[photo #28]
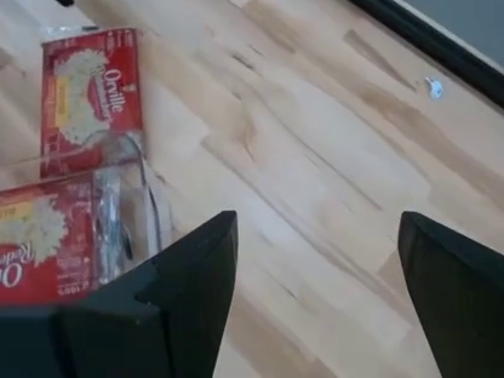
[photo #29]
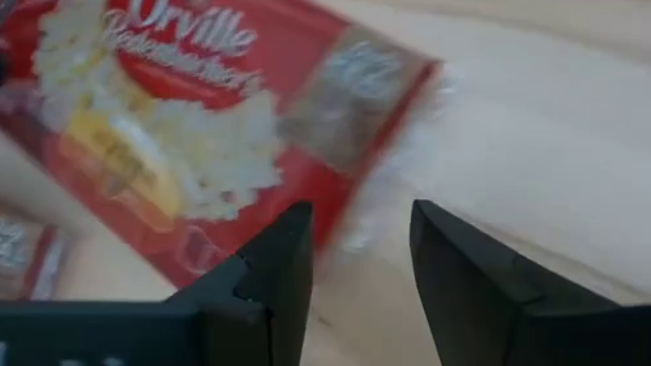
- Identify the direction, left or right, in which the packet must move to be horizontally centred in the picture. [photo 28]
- right
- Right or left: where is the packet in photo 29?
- left
